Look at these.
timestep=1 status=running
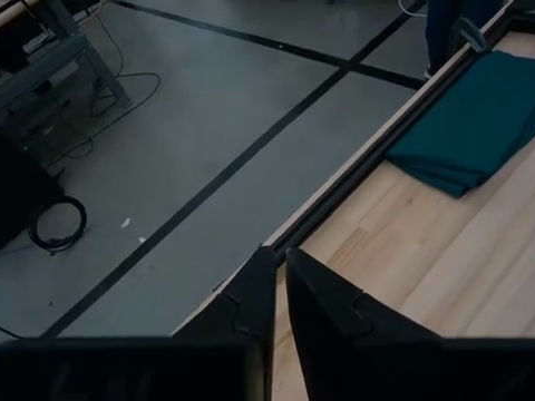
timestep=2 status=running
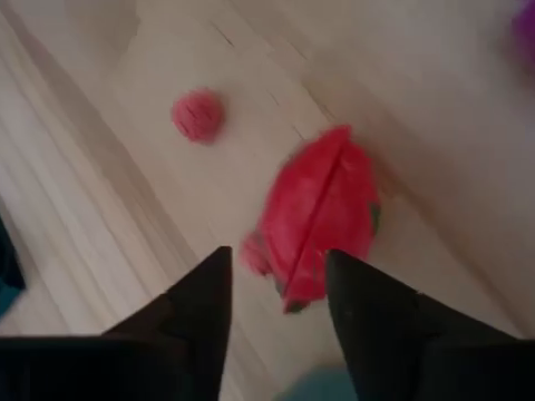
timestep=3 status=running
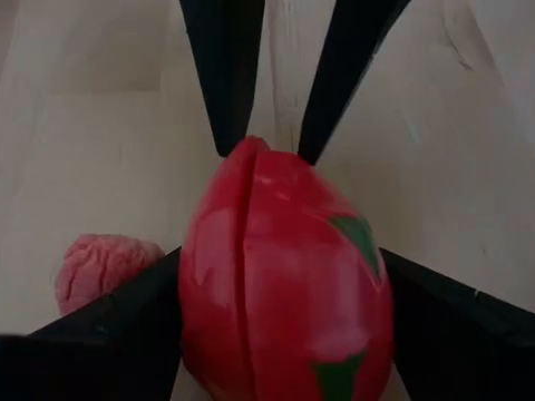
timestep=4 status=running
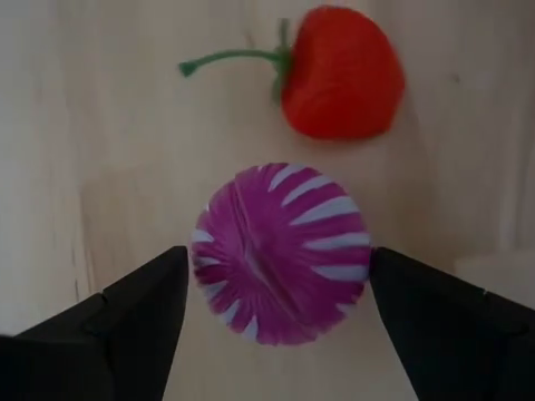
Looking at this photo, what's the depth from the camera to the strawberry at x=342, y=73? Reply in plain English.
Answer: Looks like 0.1 meters.
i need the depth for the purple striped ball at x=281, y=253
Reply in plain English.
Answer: Approximately 0.1 meters.
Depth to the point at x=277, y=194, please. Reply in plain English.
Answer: 0.1 meters.
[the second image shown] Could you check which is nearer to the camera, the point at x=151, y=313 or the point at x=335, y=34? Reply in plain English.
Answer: The point at x=151, y=313, by the look of it.
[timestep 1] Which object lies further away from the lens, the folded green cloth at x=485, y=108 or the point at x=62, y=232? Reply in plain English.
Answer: The point at x=62, y=232 is the farther one.
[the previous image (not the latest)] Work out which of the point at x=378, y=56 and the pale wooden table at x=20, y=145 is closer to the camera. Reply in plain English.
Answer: It's the pale wooden table at x=20, y=145.
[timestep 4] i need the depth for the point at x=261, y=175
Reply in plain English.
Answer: 0.1 meters, roughly.
